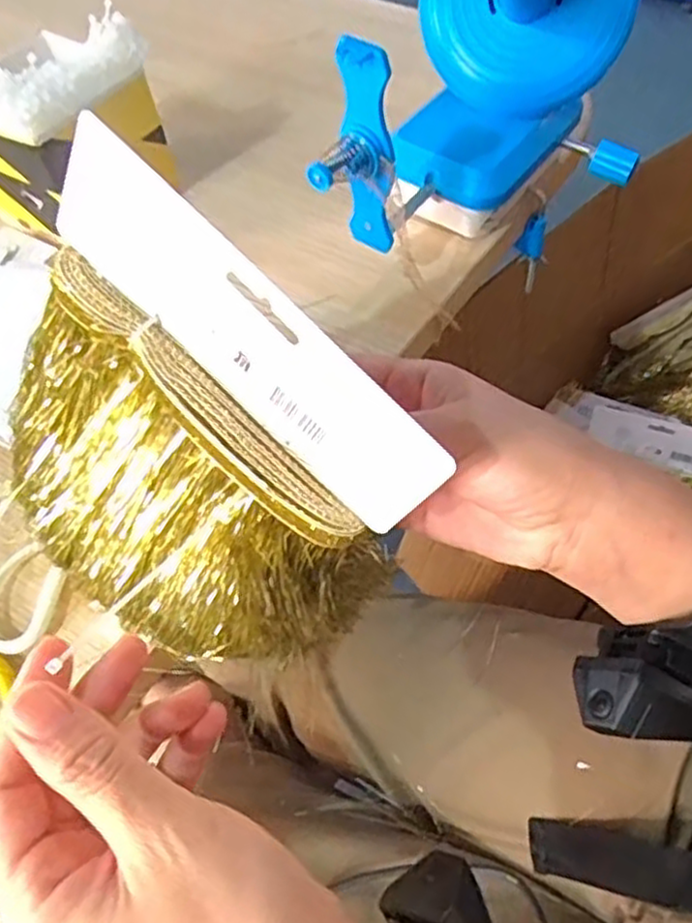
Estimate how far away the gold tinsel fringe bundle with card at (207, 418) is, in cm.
30.1
